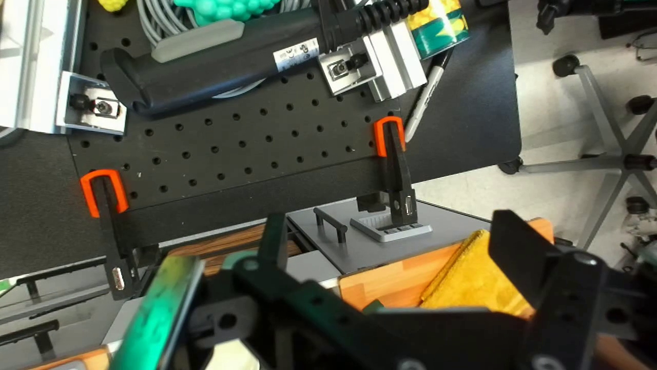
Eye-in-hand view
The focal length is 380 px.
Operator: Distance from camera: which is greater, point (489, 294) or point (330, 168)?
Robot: Point (489, 294).
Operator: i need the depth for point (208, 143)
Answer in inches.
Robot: 13.4 inches.
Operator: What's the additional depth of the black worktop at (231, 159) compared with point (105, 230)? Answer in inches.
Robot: 1.9 inches.
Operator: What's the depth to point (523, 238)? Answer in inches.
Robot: 5.2 inches.
